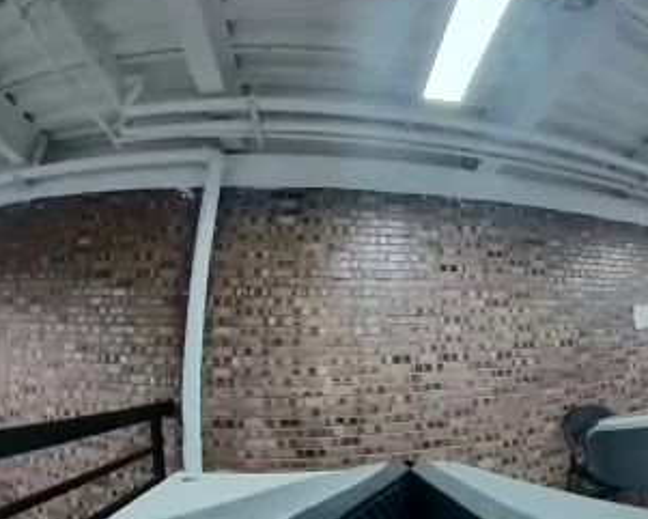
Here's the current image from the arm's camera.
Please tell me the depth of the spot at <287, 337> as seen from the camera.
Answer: 1.93 m.
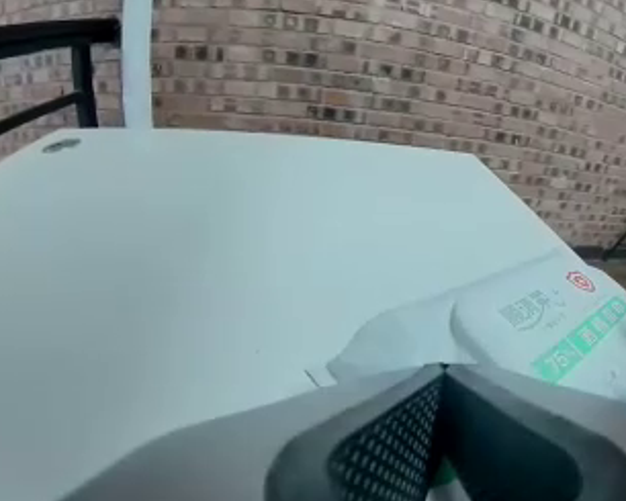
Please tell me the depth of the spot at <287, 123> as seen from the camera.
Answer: 1.12 m.
